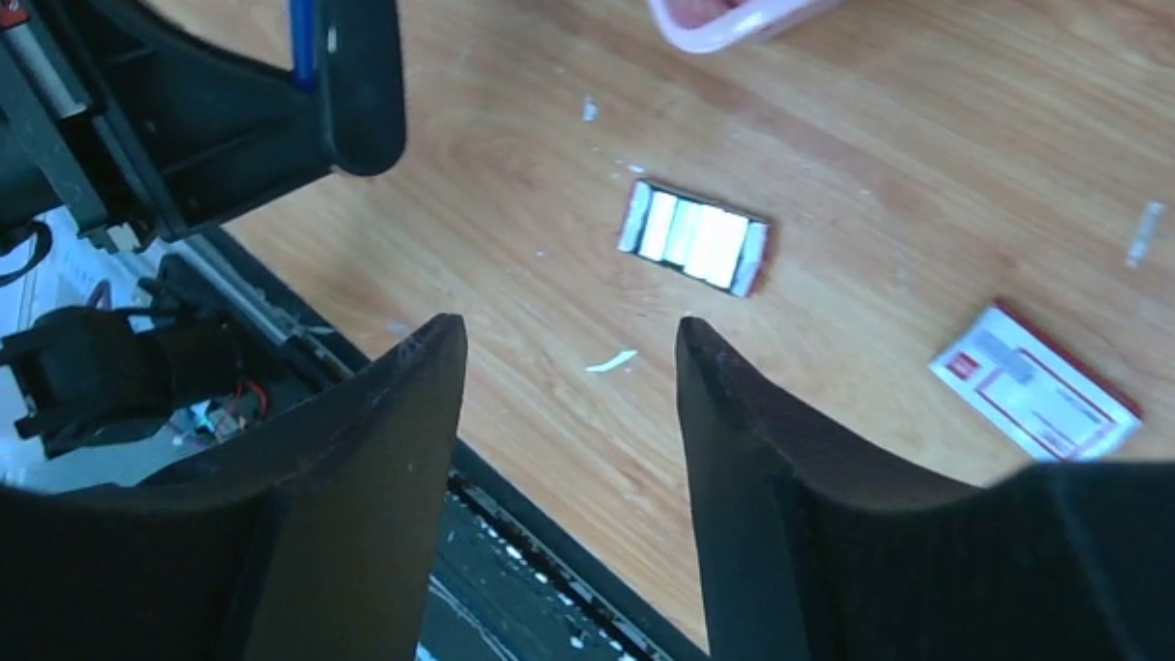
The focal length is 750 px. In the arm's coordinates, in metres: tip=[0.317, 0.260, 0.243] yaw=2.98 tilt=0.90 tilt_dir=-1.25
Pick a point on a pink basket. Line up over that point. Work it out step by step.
Pink basket: at (698, 18)
Spot straight below the gripper: (837, 236)
Error right in the image ≈ -0.044 m
Error up in the image ≈ 0.092 m
Image right, in the arm's axes = (cos(yaw), sin(yaw)) = (cos(2.98), sin(2.98)) = (-0.987, 0.161)
Image up, in the arm's axes = (-sin(yaw), cos(yaw)) = (-0.161, -0.987)
Move = error right × image right + error up × image up = -0.044 × (-0.987, 0.161) + 0.092 × (-0.161, -0.987) = (0.029, -0.098) m
New position = tip + move = (0.317, 0.260) + (0.029, -0.098) = (0.346, 0.162) m
Distance to move = √(0.029² + (-0.098)²) = 0.102 m
Lined up before moving (within 0.02 m)? 0.102 ≥ 0.02, so no
